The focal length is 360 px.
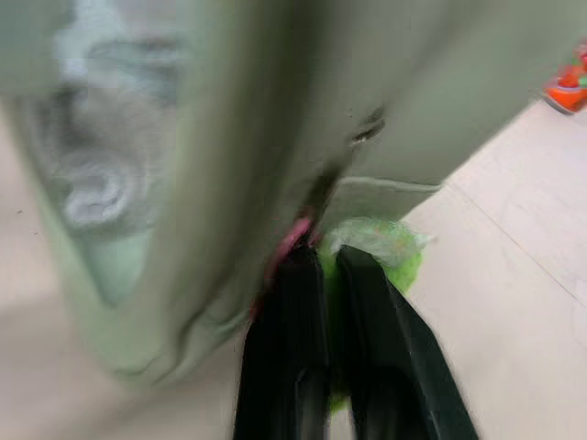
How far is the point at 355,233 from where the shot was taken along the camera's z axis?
0.297 ft

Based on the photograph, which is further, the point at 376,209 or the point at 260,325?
the point at 376,209

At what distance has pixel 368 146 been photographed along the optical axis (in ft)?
0.236

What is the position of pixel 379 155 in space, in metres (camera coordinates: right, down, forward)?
(0.018, -0.013, 0.075)

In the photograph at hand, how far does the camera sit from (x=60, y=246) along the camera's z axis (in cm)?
11.9

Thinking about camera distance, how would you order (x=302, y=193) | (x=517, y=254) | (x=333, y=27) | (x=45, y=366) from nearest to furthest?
(x=333, y=27)
(x=302, y=193)
(x=45, y=366)
(x=517, y=254)

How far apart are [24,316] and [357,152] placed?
0.379 feet

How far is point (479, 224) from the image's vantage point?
23.7cm

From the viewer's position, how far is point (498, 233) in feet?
0.789

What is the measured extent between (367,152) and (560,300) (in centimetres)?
22.7

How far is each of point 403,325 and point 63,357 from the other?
0.337ft

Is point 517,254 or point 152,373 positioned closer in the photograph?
point 152,373

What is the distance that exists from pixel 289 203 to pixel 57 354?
0.290 feet

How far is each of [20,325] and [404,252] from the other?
0.394 ft

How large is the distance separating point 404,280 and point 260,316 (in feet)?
0.179

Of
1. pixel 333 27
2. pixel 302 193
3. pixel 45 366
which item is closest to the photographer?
pixel 333 27

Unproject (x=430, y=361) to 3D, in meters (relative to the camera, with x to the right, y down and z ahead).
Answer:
(0.024, 0.024, 0.062)

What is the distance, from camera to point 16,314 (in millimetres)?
114

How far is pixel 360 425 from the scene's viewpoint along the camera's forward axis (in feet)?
0.218

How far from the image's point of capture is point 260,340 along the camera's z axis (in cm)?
6.5

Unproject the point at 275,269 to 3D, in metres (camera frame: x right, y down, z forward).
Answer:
(-0.003, 0.011, 0.077)

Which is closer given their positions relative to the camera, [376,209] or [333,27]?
[333,27]

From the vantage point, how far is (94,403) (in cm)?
10.4
